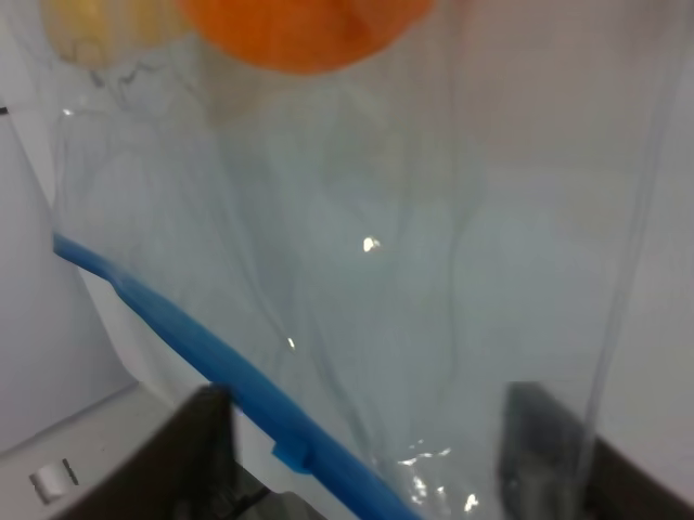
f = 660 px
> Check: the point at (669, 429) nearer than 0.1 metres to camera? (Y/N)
N
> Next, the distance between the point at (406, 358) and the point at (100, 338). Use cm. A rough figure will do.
about 66 centimetres
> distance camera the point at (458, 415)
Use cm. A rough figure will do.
about 10 centimetres
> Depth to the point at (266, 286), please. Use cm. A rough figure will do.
about 35 centimetres
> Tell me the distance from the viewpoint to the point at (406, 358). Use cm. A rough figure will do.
about 28 centimetres
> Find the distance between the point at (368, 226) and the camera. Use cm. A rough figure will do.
about 26 centimetres
